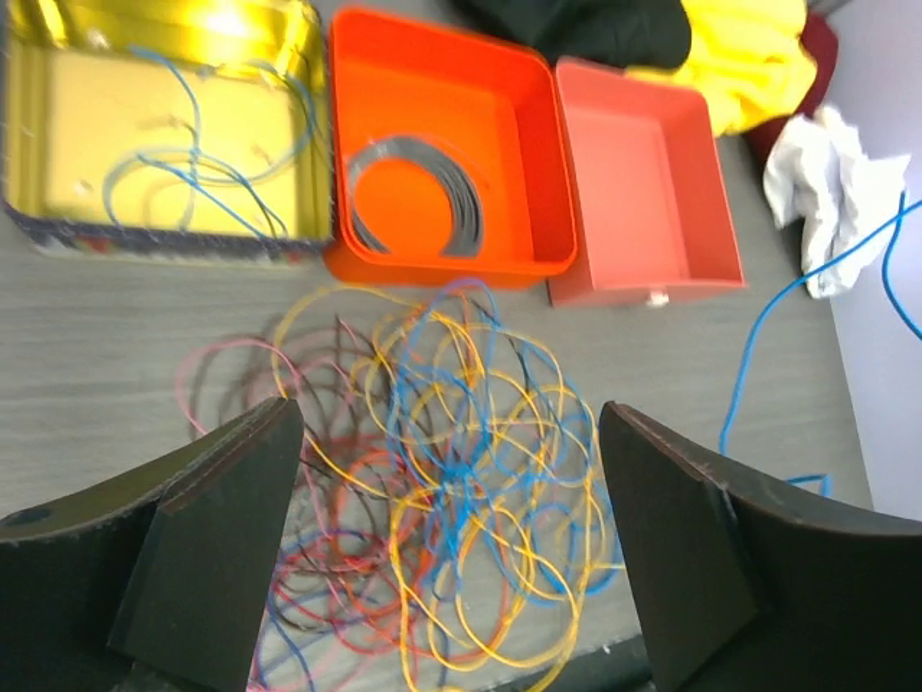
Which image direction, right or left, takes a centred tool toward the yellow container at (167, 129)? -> left
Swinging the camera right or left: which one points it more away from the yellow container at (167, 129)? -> right
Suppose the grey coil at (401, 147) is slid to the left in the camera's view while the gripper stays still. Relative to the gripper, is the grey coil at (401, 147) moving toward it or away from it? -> away from it
